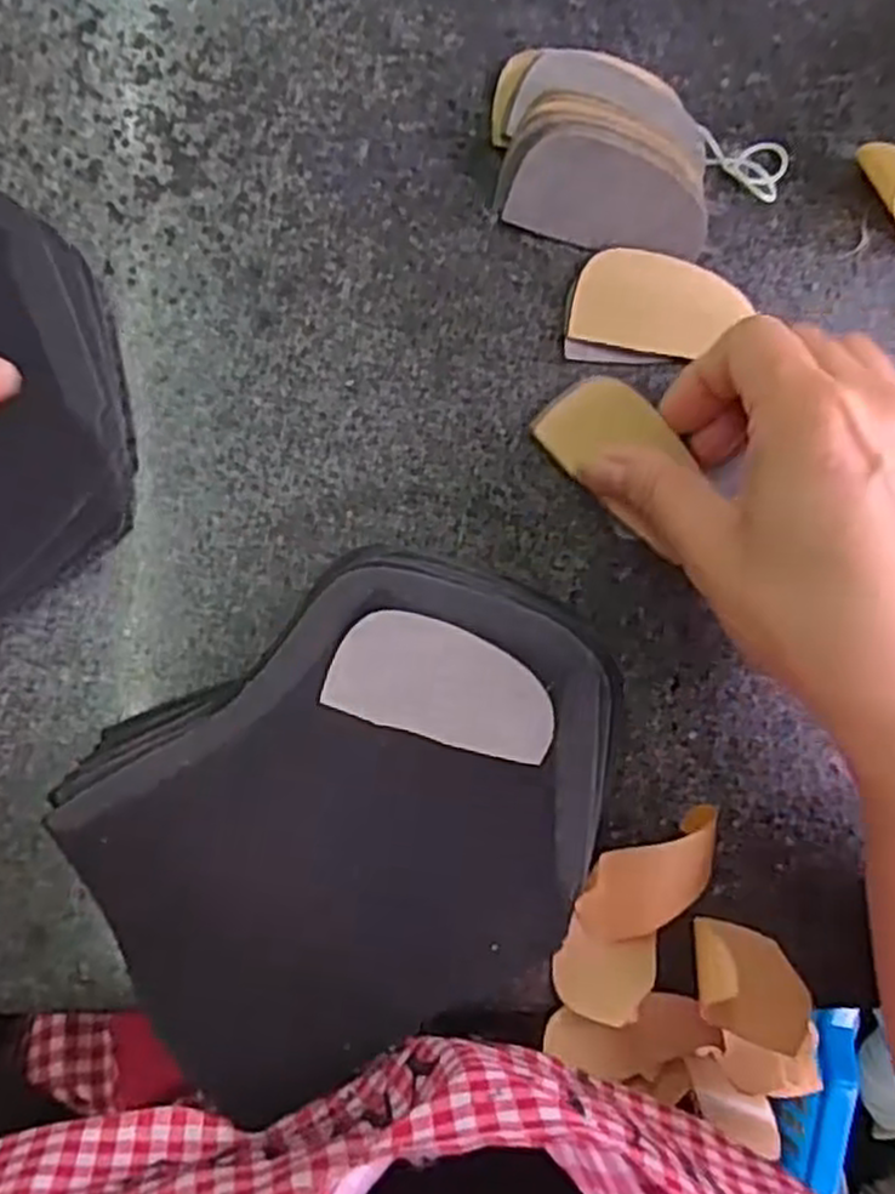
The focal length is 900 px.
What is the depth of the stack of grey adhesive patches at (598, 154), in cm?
31.2
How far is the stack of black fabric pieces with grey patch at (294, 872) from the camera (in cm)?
28.8
